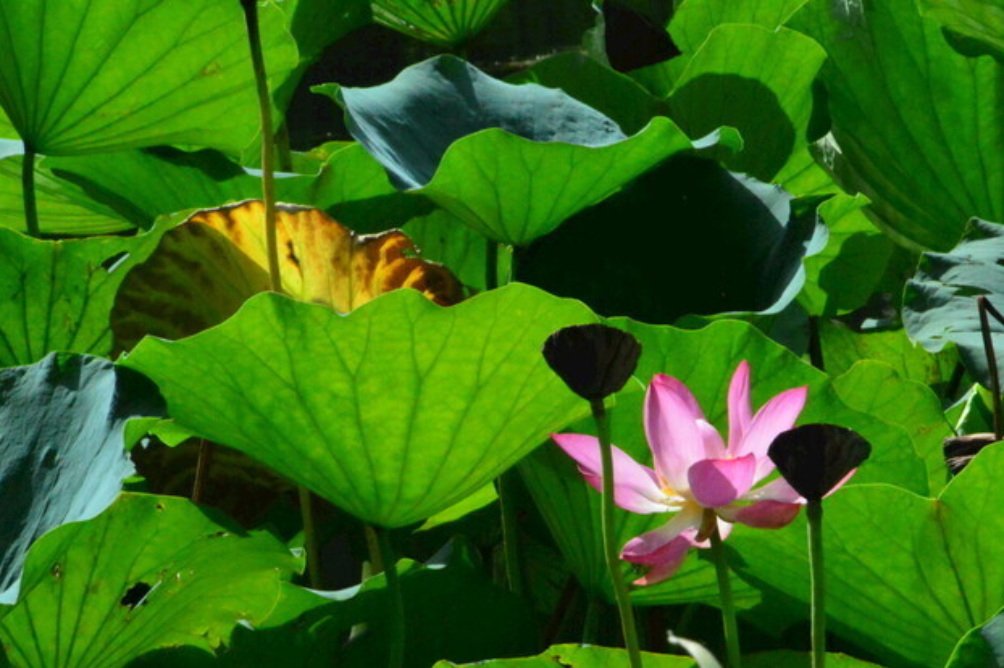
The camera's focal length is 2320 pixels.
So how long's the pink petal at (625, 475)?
approximately 0.1 m
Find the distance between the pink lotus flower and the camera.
approximately 1.8 m
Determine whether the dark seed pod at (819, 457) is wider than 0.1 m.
no
